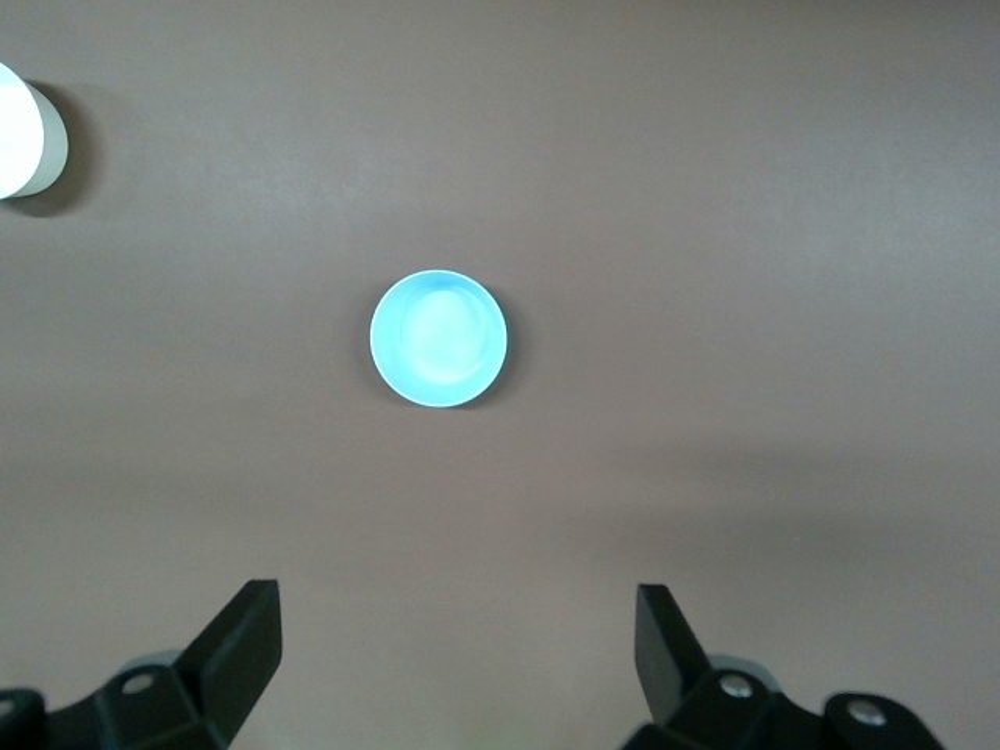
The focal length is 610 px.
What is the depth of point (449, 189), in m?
0.552
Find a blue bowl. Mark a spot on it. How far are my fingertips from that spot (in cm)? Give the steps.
Where the fingertips would meet: pixel (464, 597), depth ~ 16.4 cm
Blue bowl: pixel (439, 339), depth ~ 57.1 cm
Forward = object depth - fingertip depth = 57.1 - 16.4 = 40.7 cm
Right of the fingertips ~ -5.0 cm
Down from the fingertips ~ -9.5 cm
Distance = sqrt(forward**2 + right**2 + down**2) = sqrt(40.7**2 + (-5.0)**2 + (-9.5)**2) = 42.1 cm
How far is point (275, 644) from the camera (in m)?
0.147
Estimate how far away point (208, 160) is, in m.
0.554
